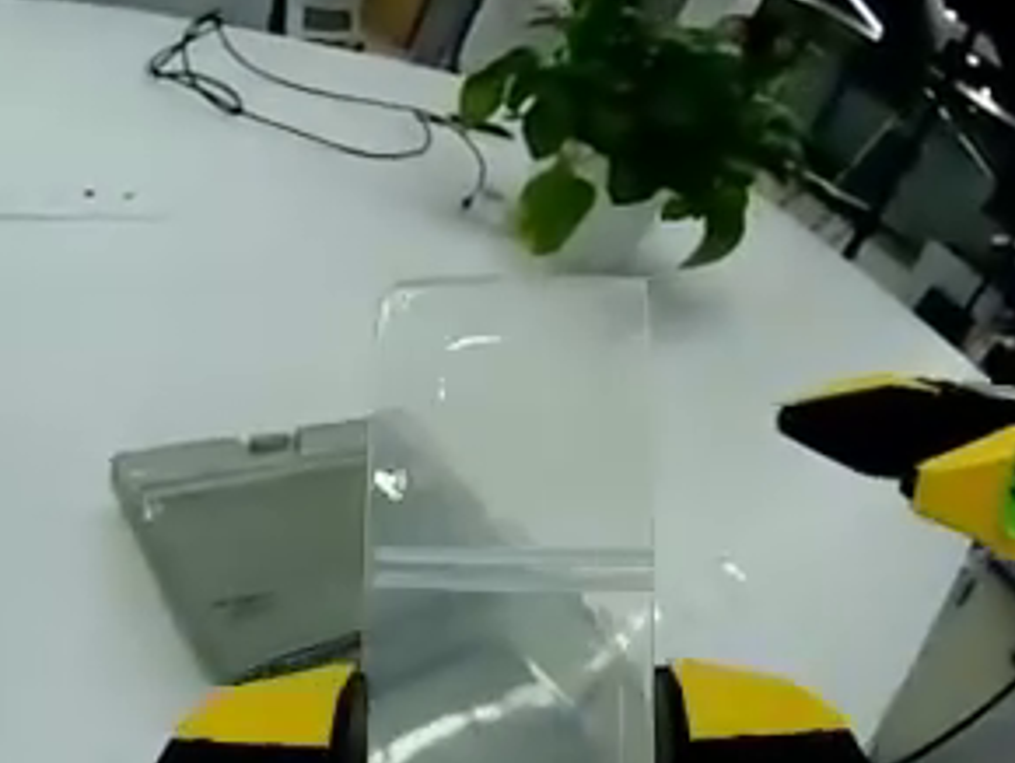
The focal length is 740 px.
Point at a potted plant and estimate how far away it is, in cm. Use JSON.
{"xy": [645, 120], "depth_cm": 64.8}
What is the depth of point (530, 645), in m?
0.114
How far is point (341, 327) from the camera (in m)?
0.494
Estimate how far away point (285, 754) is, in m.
0.080
